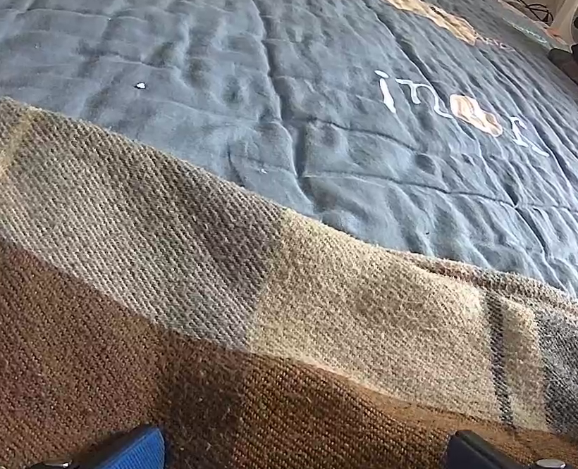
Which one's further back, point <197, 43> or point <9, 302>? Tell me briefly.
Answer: The more distant is point <197, 43>.
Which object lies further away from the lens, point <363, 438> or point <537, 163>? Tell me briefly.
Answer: That's point <537, 163>.
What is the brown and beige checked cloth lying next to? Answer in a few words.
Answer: A blue-grey quilted cloth
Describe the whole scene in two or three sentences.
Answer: A woven cloth with brown, beige and grey checks fills the lower part of the view, and a wrinkled blue-grey quilted cloth with pale lettering and orange-tan printed shapes lies beyond it. Parts of a gripper, one of them blue, show at the bottom edge. Some dark items are partly visible in the top right corner.
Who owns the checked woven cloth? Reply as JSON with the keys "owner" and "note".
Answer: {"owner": null, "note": "The photo doesn't show who owns the cloth, so I can't tell."}
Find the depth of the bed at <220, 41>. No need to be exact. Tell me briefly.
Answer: 371 millimeters or so.
